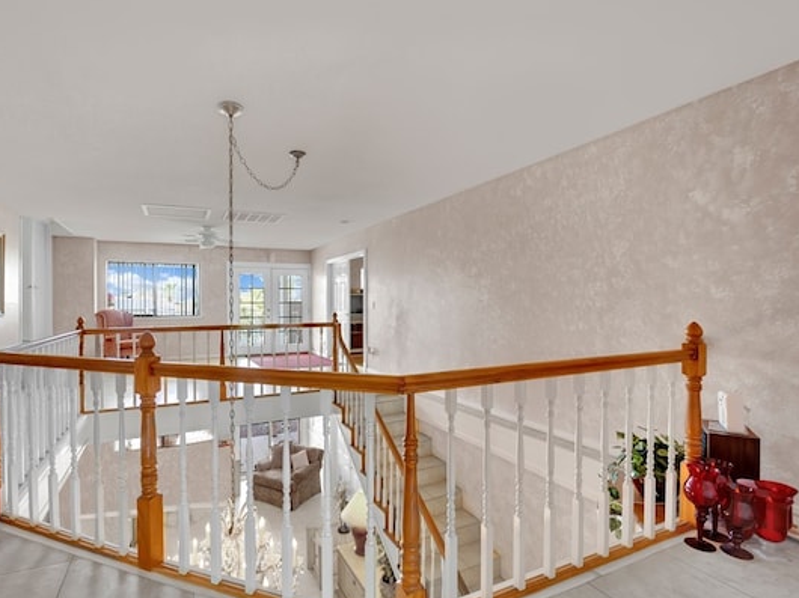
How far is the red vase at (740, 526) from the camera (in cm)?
200.8
